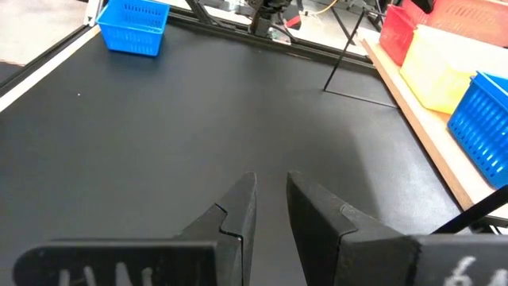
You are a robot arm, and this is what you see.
the red basket at x=395, y=38 distance along gripper axis: 0.339 m
the blue basket at x=479, y=120 distance along gripper axis: 0.142 m
the yellow basket at x=447, y=56 distance along gripper axis: 0.202 m
in-plane offset from the gripper axis to the red basket at x=395, y=38: right: 0.213 m and up: 0.066 m
side offset from the gripper to the blue basket at x=479, y=120: right: 0.206 m
sideways and up-down fingertip shift to the yellow basket at x=447, y=56: right: 0.203 m and up: 0.044 m
